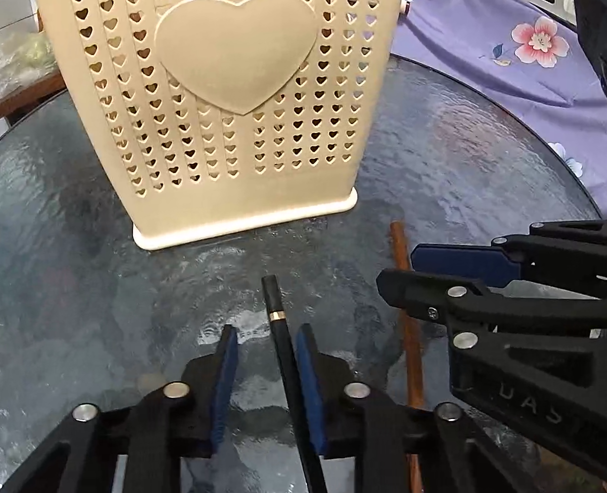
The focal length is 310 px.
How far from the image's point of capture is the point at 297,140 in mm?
136

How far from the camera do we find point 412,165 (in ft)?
0.733

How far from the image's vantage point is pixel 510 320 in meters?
0.072

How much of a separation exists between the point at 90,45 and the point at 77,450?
11.8cm

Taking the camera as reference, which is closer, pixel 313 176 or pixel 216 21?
pixel 216 21

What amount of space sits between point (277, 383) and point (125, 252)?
111 mm

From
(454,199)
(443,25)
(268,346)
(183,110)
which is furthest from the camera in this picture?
(443,25)

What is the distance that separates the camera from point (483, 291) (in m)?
0.094

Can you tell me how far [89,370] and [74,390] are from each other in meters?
0.014

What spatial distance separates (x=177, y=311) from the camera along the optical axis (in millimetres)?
135

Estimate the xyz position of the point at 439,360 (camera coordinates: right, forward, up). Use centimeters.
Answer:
(6.6, 12.9, -5.3)

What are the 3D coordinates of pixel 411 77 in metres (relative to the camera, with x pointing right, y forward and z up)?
(0.161, 0.372, 0.240)

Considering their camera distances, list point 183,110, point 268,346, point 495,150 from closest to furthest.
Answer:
point 183,110 → point 268,346 → point 495,150

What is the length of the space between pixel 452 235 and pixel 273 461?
162mm

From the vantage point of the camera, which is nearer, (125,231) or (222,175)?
(222,175)

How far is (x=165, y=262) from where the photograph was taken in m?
0.152

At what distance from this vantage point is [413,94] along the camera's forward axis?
32.5 centimetres

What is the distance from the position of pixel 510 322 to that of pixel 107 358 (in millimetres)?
160

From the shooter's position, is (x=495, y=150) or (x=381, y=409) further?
(x=495, y=150)

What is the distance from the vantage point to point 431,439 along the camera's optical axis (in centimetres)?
6.2

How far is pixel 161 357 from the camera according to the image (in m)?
0.120

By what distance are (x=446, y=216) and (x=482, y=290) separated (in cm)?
10.9

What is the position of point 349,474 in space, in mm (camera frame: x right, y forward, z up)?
(21, 95, -88)
